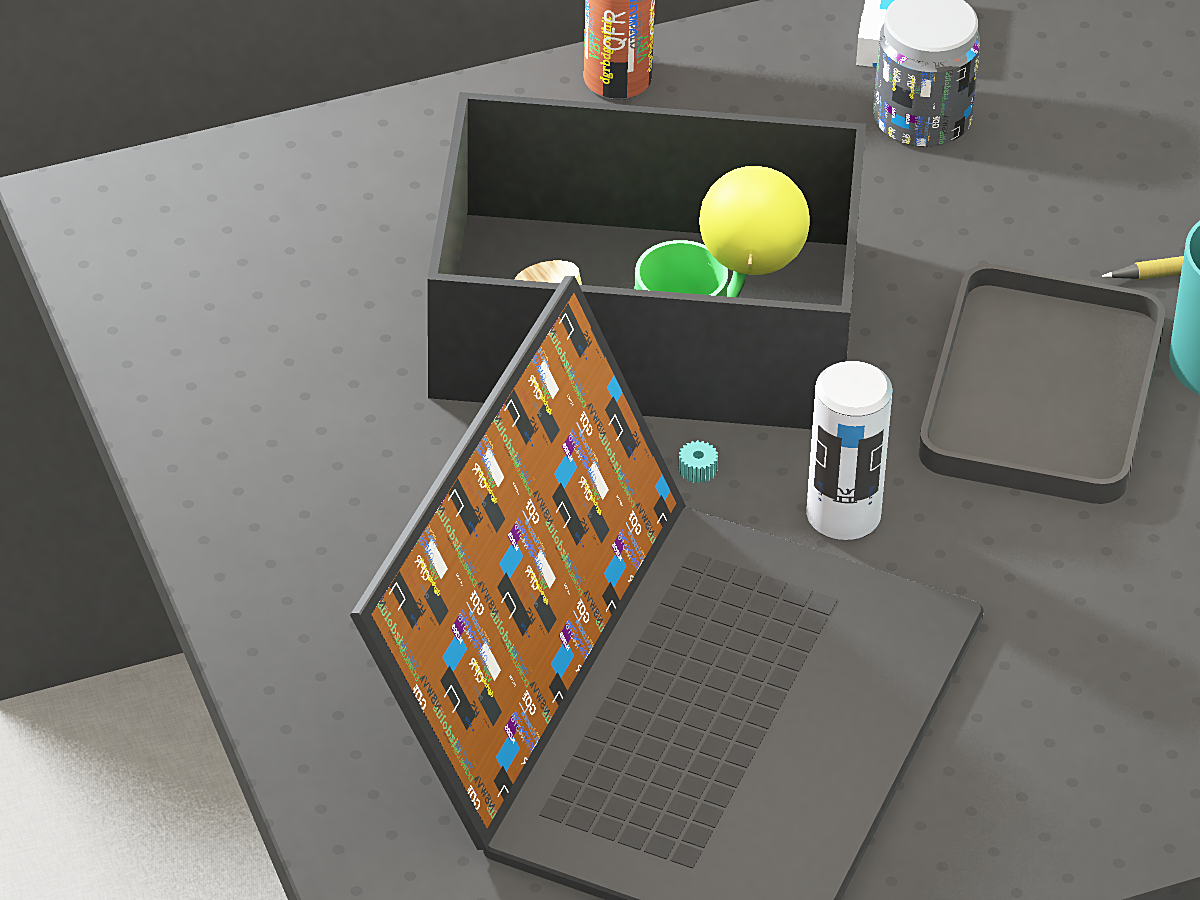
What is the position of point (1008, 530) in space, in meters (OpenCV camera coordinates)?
(0.290, 0.057, 3.400)

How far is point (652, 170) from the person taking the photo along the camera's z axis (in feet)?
11.69

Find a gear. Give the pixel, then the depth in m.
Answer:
(698, 462), 3.420 m

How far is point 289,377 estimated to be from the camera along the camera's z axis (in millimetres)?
3492

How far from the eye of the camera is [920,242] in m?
3.60

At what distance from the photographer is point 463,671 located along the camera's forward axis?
3155 mm

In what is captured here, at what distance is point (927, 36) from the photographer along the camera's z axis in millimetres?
3615

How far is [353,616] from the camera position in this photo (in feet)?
10.05

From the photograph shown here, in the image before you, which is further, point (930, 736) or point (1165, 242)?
point (1165, 242)

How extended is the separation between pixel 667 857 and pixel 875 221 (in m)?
0.65

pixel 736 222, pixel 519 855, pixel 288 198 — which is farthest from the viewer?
pixel 288 198

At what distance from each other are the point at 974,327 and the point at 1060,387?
85 millimetres

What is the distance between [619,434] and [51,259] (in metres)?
0.51

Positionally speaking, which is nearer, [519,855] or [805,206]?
[519,855]

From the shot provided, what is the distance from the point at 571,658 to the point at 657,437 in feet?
0.83

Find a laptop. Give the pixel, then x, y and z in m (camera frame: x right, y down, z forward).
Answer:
(644, 654), at (0.031, 0.140, 3.294)

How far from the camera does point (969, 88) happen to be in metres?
3.65

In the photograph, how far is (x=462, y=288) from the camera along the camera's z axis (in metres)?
3.40

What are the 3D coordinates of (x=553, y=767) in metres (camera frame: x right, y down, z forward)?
(-0.031, 0.213, 3.223)
